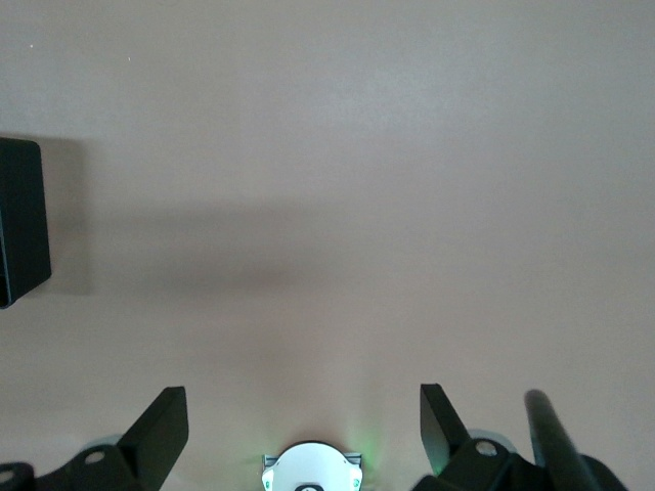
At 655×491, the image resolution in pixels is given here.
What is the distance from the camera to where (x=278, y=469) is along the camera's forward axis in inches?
28.33

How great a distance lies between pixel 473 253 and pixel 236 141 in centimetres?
41.3

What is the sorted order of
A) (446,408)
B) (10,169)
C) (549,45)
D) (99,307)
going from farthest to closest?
(99,307) > (549,45) > (10,169) > (446,408)

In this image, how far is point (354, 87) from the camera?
0.579 meters

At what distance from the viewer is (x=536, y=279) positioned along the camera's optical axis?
0.656 metres

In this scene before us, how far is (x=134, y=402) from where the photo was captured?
71.2cm

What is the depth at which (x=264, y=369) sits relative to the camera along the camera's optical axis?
0.696 meters

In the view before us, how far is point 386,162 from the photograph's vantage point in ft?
1.990

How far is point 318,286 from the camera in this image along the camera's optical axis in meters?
0.657

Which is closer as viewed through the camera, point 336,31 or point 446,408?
point 446,408

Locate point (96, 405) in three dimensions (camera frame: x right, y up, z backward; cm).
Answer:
(-42.4, -28.8, -71.3)

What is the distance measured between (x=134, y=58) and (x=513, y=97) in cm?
55.7

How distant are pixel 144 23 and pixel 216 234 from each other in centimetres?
31.9

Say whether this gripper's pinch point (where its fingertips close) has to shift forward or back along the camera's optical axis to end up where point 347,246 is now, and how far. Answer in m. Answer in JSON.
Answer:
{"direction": "forward", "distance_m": 0.476}

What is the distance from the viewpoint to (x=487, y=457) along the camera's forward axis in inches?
4.03

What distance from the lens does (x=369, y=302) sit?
665 millimetres

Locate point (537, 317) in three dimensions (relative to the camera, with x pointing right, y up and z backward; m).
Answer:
(0.355, -0.121, -0.673)

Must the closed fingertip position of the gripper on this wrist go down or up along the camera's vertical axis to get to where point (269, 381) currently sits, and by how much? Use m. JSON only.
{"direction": "down", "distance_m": 0.178}

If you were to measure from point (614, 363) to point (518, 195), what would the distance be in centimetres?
36.4

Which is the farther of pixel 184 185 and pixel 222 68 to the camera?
pixel 184 185

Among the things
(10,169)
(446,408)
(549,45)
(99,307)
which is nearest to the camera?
(446,408)

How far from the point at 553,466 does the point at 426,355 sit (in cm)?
62.1

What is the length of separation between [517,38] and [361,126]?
253 mm

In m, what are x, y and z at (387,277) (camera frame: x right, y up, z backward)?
(0.094, -0.050, -0.654)

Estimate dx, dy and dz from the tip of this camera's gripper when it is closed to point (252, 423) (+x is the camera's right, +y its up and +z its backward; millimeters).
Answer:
(-132, -266, -561)

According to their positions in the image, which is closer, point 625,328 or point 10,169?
point 10,169

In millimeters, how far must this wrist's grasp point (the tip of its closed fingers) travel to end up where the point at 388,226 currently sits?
488
